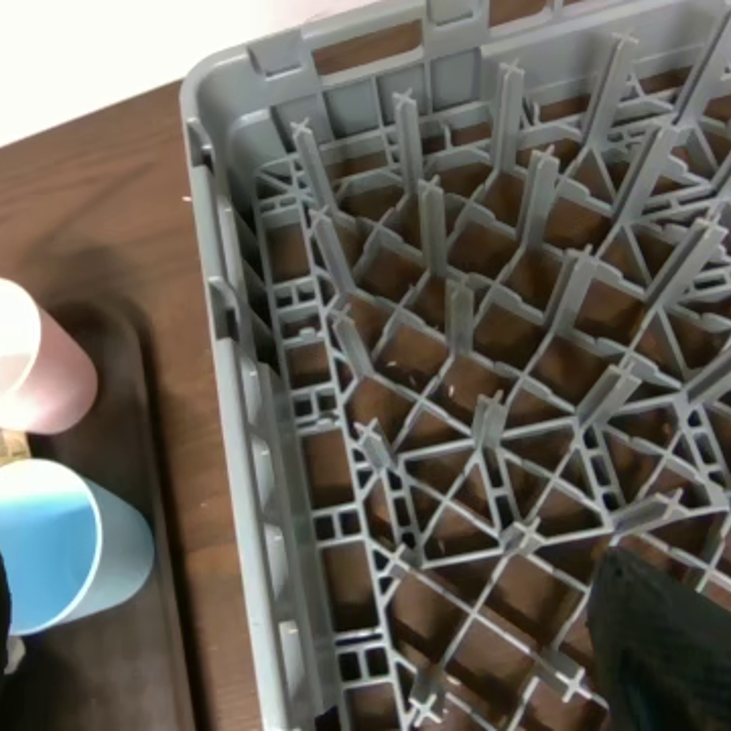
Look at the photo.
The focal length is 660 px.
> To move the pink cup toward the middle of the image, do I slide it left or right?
Right.
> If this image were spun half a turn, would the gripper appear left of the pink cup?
Yes.
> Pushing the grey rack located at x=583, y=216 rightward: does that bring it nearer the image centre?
No.
